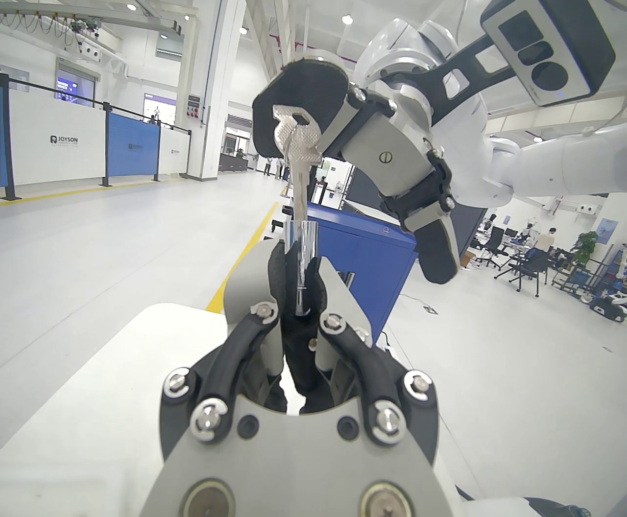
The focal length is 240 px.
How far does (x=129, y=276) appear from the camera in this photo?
63.16 inches

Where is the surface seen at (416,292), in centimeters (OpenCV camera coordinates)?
(138.1, 34.8, 275.0)

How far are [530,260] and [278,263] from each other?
579.6 cm

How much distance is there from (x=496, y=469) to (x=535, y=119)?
281.13 inches

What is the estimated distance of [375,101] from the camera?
5.43 inches

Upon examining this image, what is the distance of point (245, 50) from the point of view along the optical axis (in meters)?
5.945

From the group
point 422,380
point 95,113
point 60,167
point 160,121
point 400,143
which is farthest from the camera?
point 160,121

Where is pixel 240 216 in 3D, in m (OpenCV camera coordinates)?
(-0.952, -0.746, 3.758)

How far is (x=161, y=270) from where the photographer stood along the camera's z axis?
178.2cm

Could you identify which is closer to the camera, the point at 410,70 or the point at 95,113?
the point at 410,70

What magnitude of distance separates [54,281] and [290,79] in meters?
1.956

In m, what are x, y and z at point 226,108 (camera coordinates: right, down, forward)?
(-1.640, -3.441, 5.099)

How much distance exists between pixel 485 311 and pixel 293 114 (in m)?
3.407

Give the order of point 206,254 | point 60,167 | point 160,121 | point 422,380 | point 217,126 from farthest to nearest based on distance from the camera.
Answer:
point 217,126 → point 160,121 → point 60,167 → point 206,254 → point 422,380

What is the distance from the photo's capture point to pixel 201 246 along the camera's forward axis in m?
2.372

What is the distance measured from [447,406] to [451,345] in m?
0.711

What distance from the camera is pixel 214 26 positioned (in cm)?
418.4

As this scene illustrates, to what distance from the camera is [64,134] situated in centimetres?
254.6

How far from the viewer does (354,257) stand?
3.562 feet

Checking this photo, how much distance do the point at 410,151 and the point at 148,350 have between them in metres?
0.498

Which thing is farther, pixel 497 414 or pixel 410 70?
pixel 497 414

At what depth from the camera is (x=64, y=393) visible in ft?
0.999

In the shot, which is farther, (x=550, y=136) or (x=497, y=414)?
(x=550, y=136)
